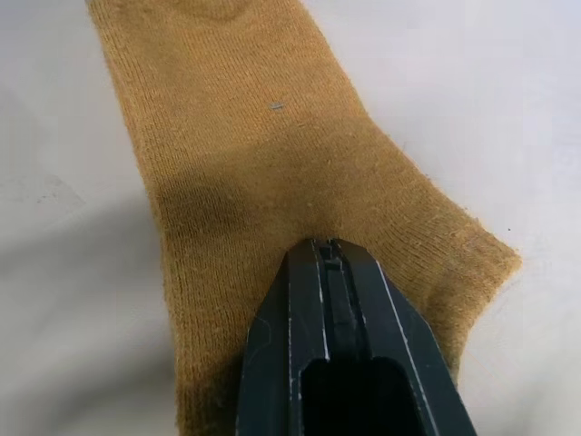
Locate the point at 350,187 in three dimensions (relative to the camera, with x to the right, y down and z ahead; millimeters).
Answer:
(19, -9, 101)

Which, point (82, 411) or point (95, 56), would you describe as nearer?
point (82, 411)

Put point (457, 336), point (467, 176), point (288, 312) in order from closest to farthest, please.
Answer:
point (288, 312) < point (457, 336) < point (467, 176)

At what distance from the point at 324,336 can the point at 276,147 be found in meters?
0.059

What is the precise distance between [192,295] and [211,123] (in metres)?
0.049

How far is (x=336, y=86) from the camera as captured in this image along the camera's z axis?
4.47 inches

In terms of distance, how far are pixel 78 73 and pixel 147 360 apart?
88 millimetres

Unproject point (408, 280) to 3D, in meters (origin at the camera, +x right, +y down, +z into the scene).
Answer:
(0.032, 0.016, 0.092)

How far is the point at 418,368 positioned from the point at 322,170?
60 mm

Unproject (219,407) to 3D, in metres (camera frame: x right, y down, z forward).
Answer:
(-0.013, 0.038, 0.070)

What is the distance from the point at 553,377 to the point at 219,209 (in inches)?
3.95

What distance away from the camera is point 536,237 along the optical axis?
0.108 metres

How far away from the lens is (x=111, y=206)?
10.0cm

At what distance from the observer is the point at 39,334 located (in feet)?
0.285

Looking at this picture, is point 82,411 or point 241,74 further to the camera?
point 241,74

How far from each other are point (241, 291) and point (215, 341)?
13mm

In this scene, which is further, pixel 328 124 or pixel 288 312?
pixel 328 124

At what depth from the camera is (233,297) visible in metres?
0.084

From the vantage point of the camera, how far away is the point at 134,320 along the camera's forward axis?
92mm

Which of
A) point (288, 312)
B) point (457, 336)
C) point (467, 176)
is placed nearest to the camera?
point (288, 312)

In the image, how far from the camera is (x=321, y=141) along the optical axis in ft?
0.345

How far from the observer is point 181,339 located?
0.077 m

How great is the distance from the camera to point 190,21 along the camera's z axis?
11.1 cm
